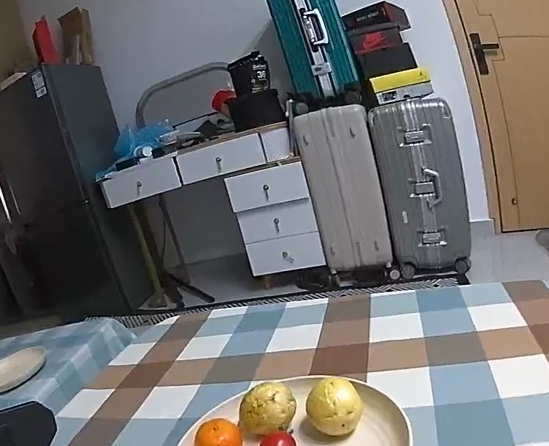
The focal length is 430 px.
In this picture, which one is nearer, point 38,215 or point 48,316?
point 38,215

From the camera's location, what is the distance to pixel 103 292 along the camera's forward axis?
91.29 inches

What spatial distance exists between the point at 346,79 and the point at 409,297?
1.490 m

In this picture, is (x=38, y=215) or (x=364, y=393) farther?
(x=38, y=215)

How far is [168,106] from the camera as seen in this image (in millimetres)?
2507

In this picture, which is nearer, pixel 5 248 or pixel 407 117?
pixel 407 117

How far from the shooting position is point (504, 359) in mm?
392

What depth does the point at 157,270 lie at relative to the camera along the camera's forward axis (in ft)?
8.285

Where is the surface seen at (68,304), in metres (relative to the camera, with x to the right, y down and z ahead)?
(-1.283, 0.463, 2.419)

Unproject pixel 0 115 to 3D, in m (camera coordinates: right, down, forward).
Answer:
(-1.586, -0.758, 2.158)

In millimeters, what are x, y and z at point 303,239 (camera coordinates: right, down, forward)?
(136, 74, 2021)

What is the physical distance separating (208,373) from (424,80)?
1.782 m

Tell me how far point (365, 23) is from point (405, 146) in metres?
0.674

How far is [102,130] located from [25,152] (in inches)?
19.01

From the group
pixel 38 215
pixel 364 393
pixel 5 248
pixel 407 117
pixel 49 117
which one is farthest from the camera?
pixel 5 248

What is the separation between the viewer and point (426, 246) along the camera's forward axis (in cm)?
186.0

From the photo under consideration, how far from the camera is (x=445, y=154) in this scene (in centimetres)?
175.6

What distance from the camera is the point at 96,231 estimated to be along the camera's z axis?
221.0 centimetres

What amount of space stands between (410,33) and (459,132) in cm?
62.2

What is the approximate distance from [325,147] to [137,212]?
3.856 ft

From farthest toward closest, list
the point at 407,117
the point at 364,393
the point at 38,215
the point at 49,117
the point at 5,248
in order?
the point at 5,248 > the point at 38,215 > the point at 49,117 > the point at 407,117 > the point at 364,393

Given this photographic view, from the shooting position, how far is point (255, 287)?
2243 millimetres

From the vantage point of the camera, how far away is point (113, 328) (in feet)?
3.578
